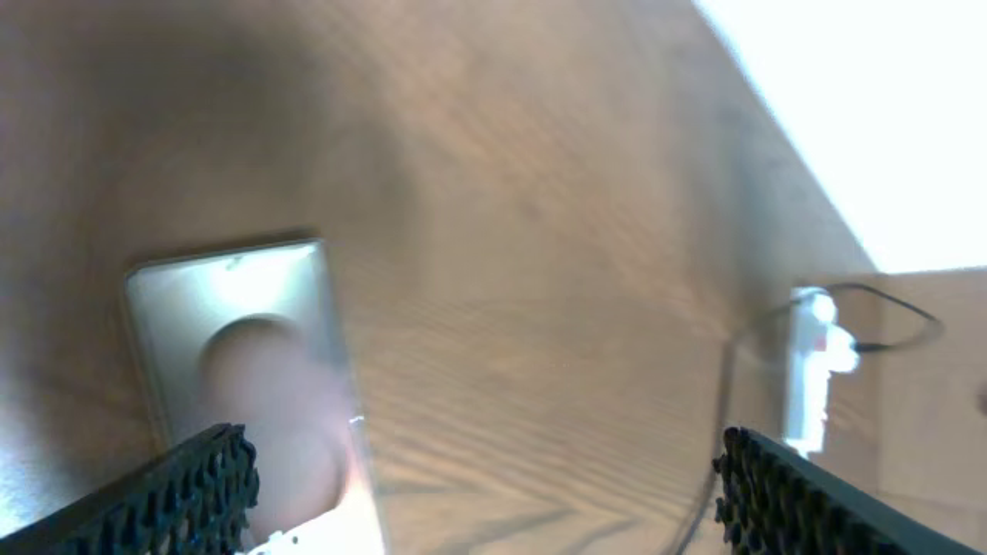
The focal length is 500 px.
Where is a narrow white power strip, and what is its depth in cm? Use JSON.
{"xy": [821, 341], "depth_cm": 61.4}
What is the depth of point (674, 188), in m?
0.479
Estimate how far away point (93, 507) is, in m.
0.064
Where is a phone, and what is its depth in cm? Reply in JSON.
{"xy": [235, 326], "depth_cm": 21.6}
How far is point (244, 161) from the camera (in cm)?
22.7
